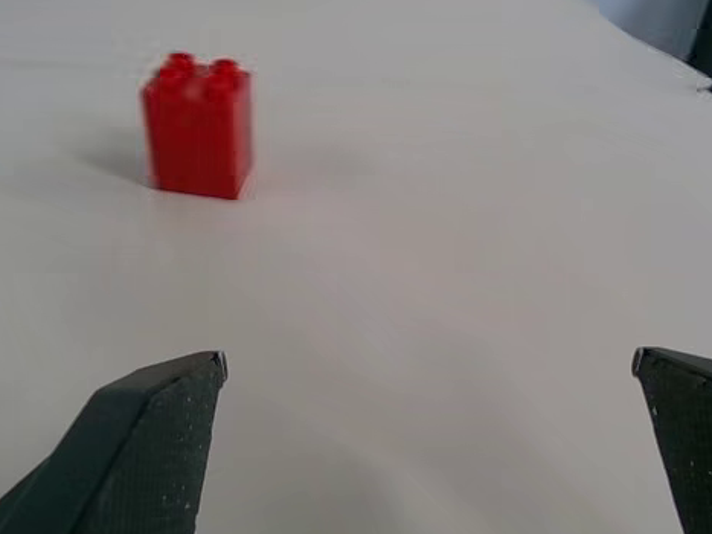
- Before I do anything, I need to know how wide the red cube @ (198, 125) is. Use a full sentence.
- The width across the red cube @ (198, 125) works out to 1.4 in.
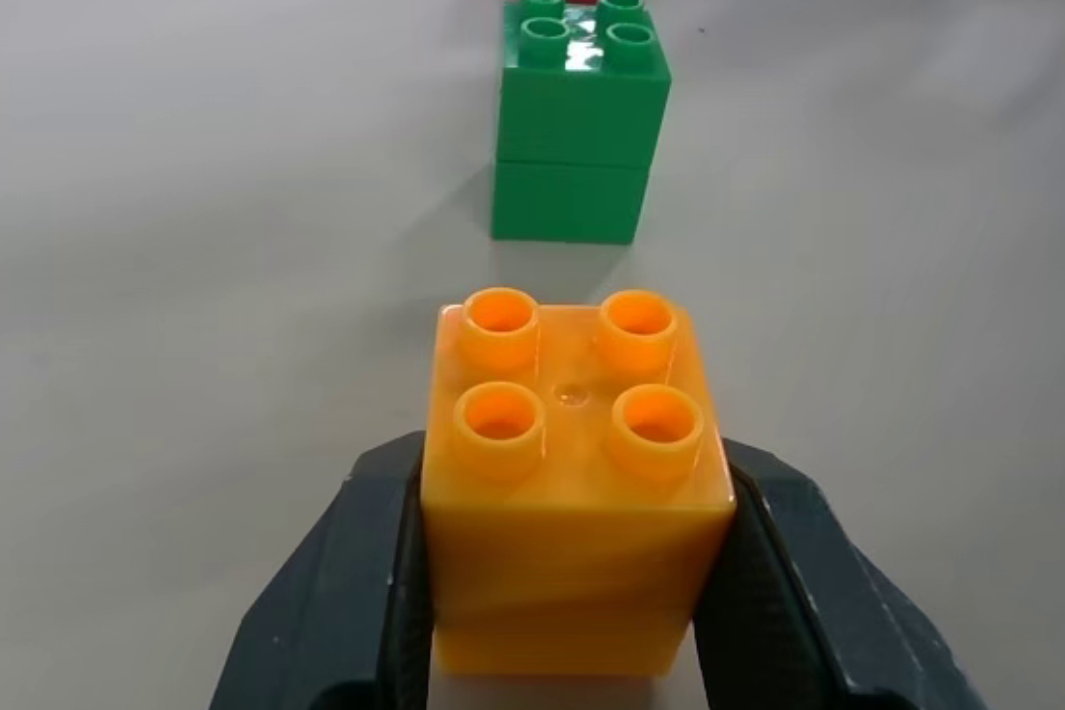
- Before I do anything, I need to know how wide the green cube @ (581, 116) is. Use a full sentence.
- The width across the green cube @ (581, 116) works out to 1.2 in.
